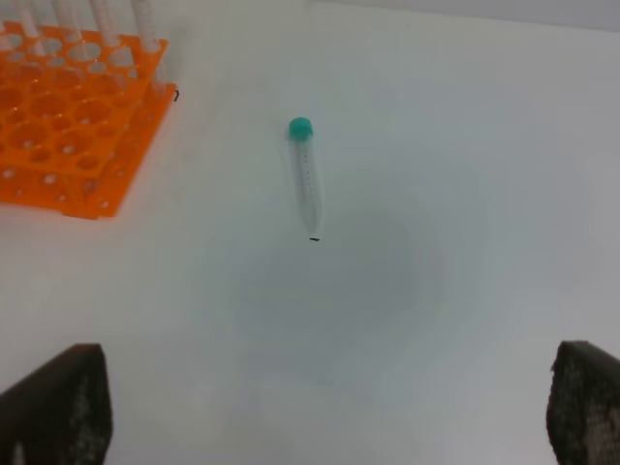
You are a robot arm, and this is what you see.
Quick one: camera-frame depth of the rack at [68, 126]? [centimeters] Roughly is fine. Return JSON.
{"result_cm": 46}
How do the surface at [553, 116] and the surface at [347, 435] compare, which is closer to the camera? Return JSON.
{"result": "surface at [347, 435]"}
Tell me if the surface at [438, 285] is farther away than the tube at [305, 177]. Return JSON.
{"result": false}
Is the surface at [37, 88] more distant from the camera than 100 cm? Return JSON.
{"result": false}
